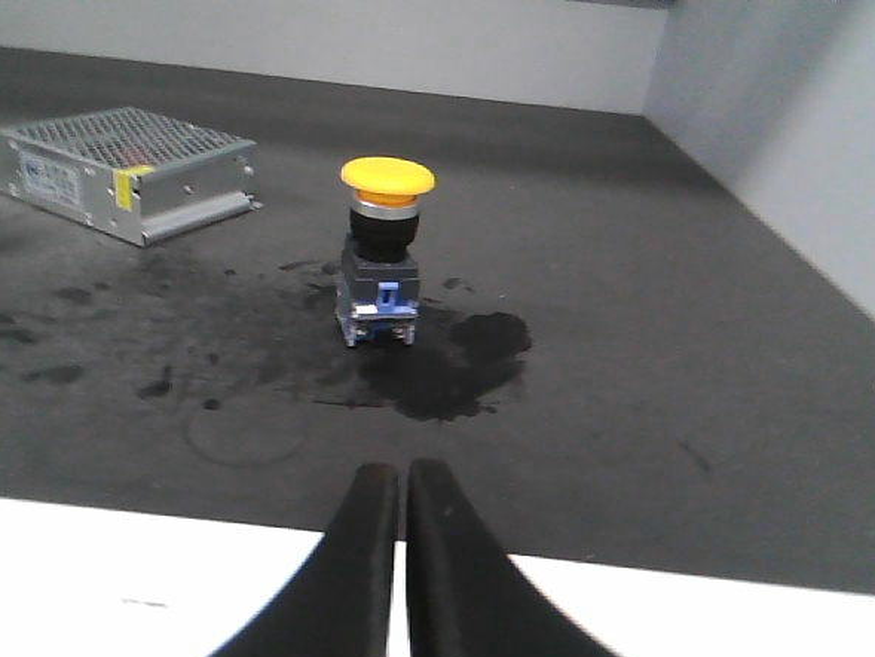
The side-to-side move that centers the gripper on the yellow-capped push-button switch at x=384, y=182 is 0.4 cm to the left.
The forward offset of the yellow-capped push-button switch at x=384, y=182 from the gripper's fingertips along the gripper's axis is 19.7 cm.
